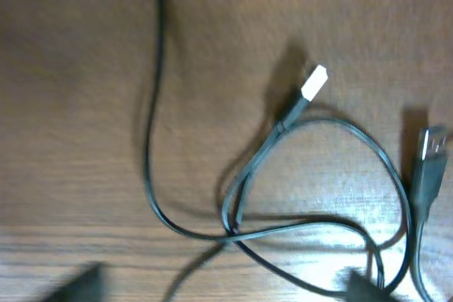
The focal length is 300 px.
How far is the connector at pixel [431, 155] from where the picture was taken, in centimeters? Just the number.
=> 14.5
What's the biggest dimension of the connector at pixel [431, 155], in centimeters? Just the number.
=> 4.3
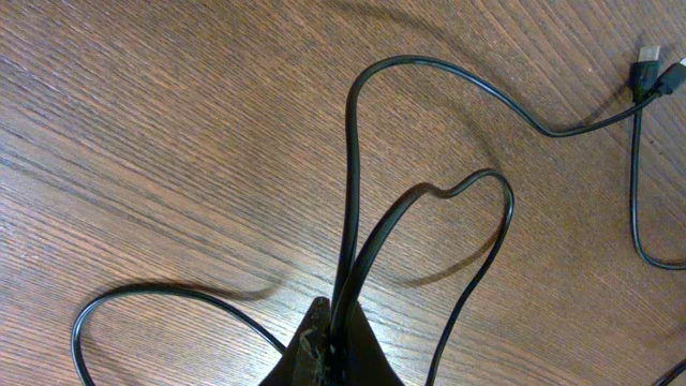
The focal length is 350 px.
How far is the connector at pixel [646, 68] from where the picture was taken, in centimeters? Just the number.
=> 18.8
